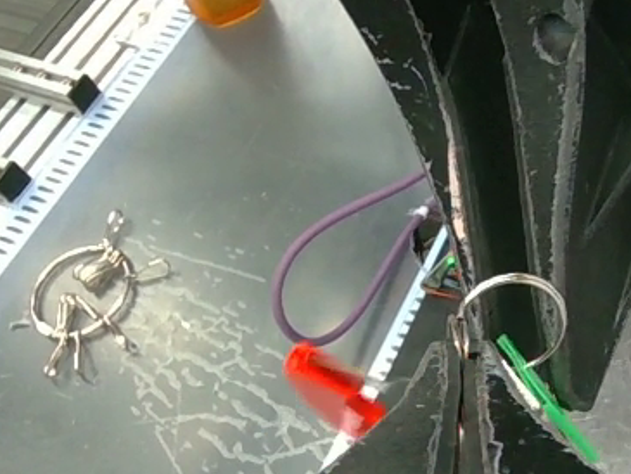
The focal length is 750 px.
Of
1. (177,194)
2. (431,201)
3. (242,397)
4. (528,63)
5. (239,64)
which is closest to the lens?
(528,63)

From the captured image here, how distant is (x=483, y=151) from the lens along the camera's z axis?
16.2cm

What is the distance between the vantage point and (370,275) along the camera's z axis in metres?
0.593

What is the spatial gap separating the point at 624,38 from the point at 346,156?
0.508 m

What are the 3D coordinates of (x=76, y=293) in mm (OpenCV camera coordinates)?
(-188, 47, 658)

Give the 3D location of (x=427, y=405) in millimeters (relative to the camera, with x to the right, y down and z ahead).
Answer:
(16, 24, 106)

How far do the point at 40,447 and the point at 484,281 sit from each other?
51.4cm

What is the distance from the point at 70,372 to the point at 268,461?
182mm

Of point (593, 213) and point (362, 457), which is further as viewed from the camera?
point (593, 213)

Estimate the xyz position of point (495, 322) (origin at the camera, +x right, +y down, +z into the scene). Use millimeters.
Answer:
(40, 19, 162)

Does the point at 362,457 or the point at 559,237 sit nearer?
the point at 362,457

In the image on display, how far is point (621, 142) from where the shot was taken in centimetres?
15.8

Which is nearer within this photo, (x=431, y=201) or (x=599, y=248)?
(x=599, y=248)

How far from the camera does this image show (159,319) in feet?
2.050

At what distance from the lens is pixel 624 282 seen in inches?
6.42

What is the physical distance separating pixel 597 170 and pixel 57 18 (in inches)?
87.72

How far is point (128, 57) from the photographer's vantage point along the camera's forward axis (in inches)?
31.31

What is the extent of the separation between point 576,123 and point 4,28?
2311 millimetres

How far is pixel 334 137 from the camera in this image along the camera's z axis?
0.674m

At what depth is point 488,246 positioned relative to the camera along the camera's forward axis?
16.2cm

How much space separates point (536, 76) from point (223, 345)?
1.585 feet

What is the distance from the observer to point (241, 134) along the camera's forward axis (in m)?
0.705

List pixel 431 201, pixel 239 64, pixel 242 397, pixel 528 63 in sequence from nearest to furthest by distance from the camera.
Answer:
pixel 528 63
pixel 242 397
pixel 431 201
pixel 239 64
